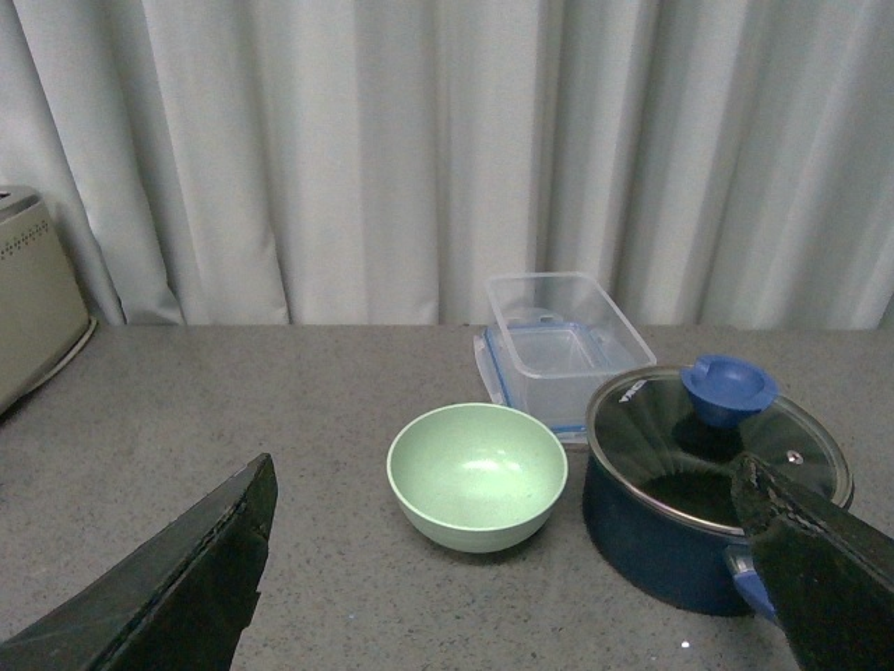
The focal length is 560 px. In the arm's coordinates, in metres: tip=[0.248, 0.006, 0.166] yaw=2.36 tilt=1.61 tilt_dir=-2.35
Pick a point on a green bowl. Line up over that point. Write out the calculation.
Green bowl: at (478, 477)
Going straight down, the gripper lands: below the image
Error right in the image ≈ 0.008 m
Error up in the image ≈ 0.280 m
Image right, in the arm's axes = (cos(yaw), sin(yaw)) = (cos(2.36), sin(2.36)) = (-0.710, 0.704)
Image up, in the arm's axes = (-sin(yaw), cos(yaw)) = (-0.704, -0.710)
Move = error right × image right + error up × image up = 0.008 × (-0.710, 0.704) + 0.280 × (-0.704, -0.710) = (-0.203, -0.193) m
New position = tip + move = (0.248, 0.006) + (-0.203, -0.193) = (0.045, -0.187) m
Length of the move = √((-0.203)² + (-0.193)²) = 0.280 m
Lined up before the move (within 0.02 m)? 0.280 ≥ 0.02, so no
